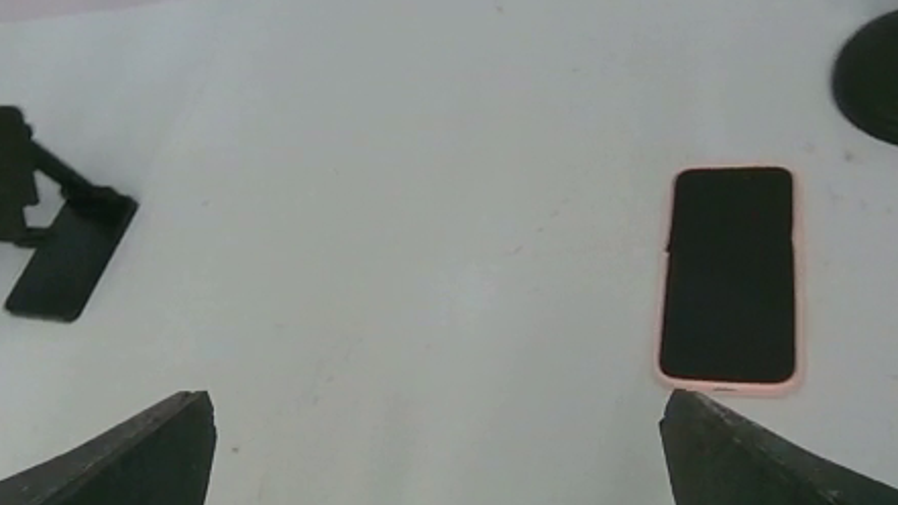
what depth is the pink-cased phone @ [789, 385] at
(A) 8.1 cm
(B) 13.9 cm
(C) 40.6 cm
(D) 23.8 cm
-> (C) 40.6 cm
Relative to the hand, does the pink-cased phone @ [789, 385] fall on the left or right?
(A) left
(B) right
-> (B) right
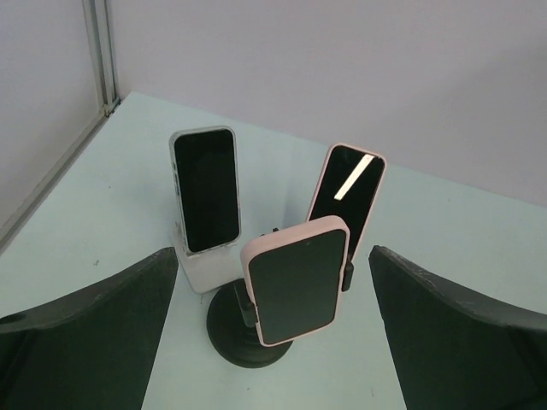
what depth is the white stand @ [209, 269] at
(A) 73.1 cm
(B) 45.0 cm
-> (B) 45.0 cm
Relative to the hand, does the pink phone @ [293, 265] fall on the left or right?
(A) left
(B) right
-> (B) right
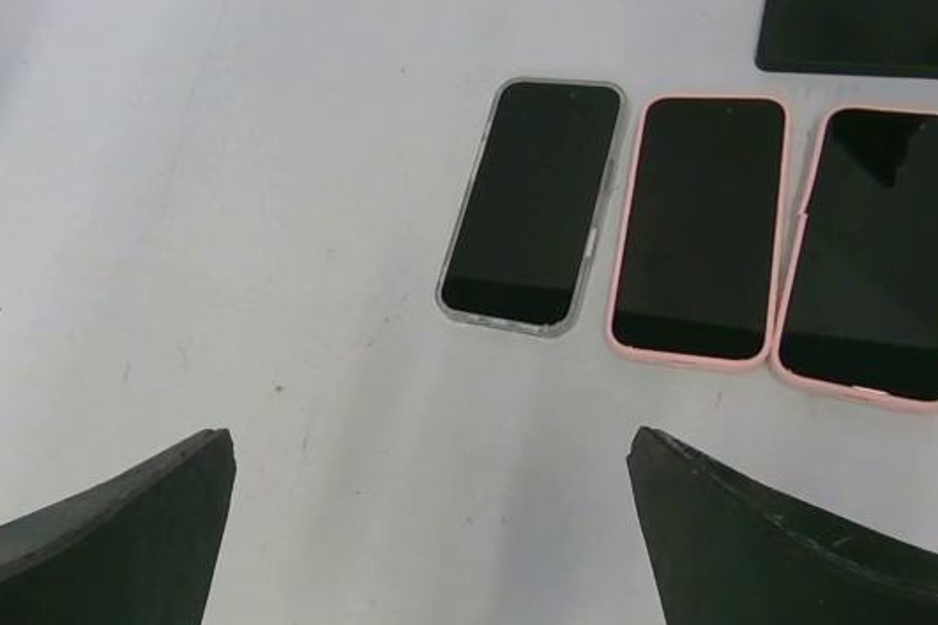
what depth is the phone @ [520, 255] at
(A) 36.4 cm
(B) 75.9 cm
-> (A) 36.4 cm
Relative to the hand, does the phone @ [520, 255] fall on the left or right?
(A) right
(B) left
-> (A) right
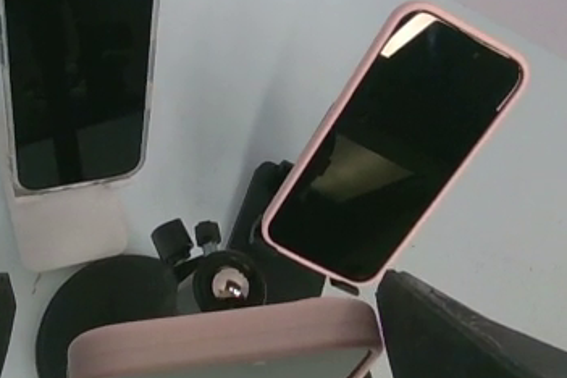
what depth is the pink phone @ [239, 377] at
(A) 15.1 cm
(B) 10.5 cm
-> (A) 15.1 cm
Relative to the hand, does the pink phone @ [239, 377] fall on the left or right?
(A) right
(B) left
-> (A) right
